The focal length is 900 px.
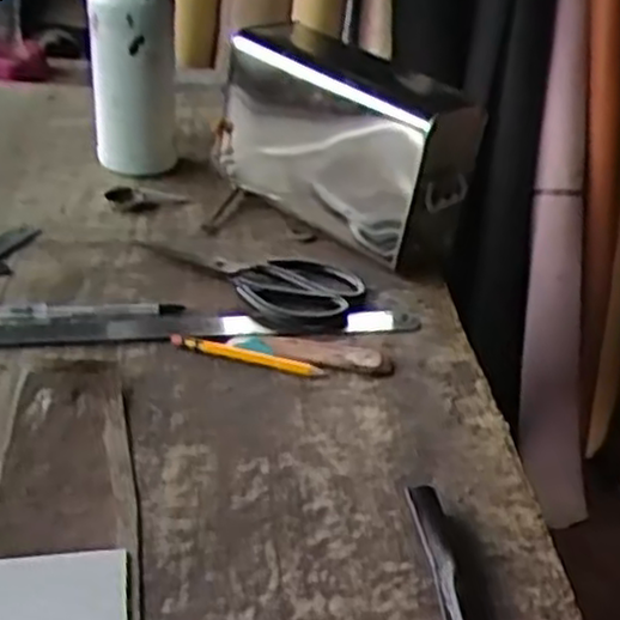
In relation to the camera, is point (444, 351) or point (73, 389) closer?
point (73, 389)

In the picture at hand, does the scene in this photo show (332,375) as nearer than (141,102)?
Yes

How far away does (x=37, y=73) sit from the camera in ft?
4.67

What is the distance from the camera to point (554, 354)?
72.33 inches

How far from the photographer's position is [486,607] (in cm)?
50.3

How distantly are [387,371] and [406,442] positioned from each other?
0.277ft

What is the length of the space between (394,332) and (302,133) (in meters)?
0.41

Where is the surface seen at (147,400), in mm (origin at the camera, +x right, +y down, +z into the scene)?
(-118, 66, 662)

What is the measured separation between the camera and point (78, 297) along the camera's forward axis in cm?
77.3

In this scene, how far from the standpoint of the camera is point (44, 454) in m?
0.59

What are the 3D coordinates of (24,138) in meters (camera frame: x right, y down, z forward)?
(-0.351, -0.211, 1.134)

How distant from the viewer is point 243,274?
0.81 meters

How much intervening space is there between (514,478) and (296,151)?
57.3cm

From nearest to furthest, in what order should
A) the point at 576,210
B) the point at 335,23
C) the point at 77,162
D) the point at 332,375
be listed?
the point at 332,375
the point at 77,162
the point at 576,210
the point at 335,23

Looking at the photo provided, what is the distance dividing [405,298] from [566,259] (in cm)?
106.3

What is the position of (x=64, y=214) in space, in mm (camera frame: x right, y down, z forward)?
(-251, -97, 939)

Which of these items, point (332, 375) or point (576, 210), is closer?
point (332, 375)

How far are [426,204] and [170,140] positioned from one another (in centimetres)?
37.8

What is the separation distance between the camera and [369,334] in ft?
2.49

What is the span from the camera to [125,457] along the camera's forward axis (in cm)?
59.3

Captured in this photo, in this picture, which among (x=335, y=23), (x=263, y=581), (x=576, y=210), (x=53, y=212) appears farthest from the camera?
(x=335, y=23)

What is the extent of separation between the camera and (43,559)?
514 mm

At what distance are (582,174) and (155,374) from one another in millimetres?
1359
